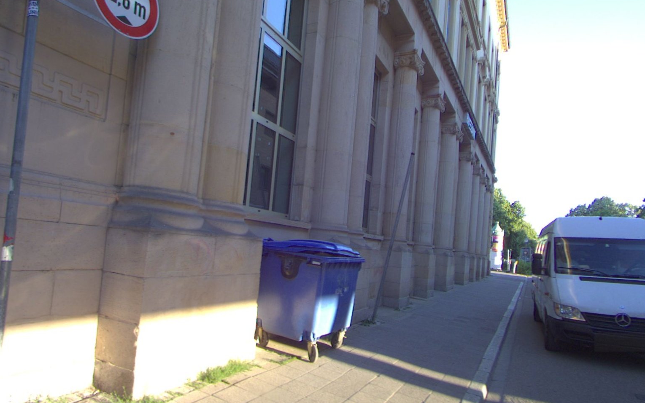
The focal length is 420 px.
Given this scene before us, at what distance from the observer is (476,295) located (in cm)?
1593

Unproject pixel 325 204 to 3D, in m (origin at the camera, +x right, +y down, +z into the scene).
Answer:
(0.05, 0.05, 6.74)

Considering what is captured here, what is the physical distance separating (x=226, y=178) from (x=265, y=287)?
151 centimetres

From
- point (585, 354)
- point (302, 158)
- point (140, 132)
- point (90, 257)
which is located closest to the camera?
point (90, 257)

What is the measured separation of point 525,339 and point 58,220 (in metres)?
8.79

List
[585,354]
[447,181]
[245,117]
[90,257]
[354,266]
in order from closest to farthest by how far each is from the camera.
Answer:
[90,257] → [245,117] → [354,266] → [585,354] → [447,181]

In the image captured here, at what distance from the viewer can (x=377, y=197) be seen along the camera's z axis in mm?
10019

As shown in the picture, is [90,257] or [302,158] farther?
[302,158]

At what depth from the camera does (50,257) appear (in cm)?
296

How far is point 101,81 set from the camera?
3.47 metres

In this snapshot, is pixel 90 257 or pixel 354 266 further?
pixel 354 266

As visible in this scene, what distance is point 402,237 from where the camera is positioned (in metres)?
10.0

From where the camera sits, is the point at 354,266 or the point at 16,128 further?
the point at 354,266

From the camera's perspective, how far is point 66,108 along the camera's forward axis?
3.18m

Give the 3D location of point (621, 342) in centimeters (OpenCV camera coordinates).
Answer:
(447, 203, 636)

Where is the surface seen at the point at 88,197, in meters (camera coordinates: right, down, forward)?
(-1.89, -0.03, 3.29)

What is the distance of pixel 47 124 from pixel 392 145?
825 centimetres

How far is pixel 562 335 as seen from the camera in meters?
6.88

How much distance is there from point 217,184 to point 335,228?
2.96 metres

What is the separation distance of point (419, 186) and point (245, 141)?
9341 millimetres

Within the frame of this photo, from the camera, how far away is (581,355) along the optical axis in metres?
7.41

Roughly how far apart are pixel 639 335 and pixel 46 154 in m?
7.86

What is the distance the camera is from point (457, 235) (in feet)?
63.9
